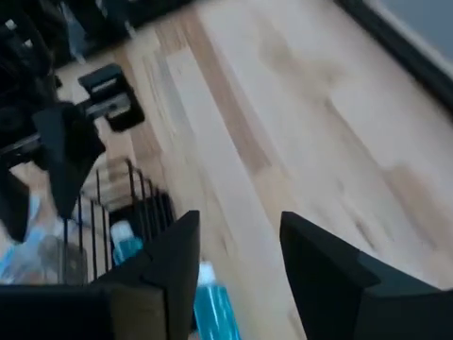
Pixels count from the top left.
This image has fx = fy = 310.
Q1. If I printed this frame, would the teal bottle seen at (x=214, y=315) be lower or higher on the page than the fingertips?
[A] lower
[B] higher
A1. [A]

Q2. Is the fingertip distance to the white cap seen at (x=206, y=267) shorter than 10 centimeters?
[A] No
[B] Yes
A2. [A]

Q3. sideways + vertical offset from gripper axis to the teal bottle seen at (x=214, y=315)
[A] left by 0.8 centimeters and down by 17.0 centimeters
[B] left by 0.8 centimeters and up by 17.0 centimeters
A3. [A]

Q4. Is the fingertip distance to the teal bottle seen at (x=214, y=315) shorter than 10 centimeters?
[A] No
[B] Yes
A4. [A]

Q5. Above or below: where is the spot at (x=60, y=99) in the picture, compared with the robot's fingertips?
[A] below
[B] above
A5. [B]

